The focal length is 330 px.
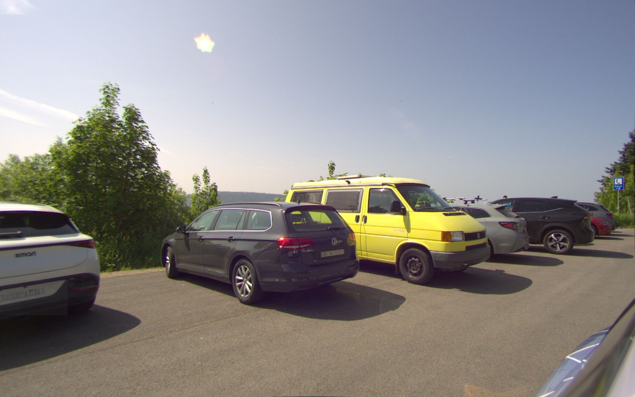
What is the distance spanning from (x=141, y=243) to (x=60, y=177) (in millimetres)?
3281

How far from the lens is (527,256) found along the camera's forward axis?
863 cm

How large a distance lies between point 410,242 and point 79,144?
935 cm

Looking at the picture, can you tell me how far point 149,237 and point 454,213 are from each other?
7.93 metres

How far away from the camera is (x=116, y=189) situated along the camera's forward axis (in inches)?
391

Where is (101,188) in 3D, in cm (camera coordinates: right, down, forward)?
(-694, -21, 1077)

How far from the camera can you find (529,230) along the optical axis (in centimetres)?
871

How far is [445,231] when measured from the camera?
559 cm

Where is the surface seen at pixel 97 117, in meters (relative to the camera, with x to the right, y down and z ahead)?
(-6.86, -2.36, 10.44)

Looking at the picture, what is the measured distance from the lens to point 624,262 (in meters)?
7.85

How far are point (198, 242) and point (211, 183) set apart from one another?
31.2 feet

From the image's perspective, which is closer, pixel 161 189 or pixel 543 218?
pixel 543 218

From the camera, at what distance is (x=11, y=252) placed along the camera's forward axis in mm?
3495

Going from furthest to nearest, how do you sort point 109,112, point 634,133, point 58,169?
point 634,133
point 109,112
point 58,169

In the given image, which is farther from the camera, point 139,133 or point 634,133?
point 634,133

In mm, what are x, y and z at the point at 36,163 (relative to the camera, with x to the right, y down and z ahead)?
(-8739, -935, 10366)

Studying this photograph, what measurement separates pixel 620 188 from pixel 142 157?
1212 inches

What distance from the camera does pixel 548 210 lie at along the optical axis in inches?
377

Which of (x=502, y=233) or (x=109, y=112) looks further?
(x=109, y=112)

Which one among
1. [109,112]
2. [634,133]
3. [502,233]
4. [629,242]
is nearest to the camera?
[502,233]

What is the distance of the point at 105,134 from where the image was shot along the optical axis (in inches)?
394

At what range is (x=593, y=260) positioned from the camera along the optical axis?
814cm

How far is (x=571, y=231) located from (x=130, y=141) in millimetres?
13157
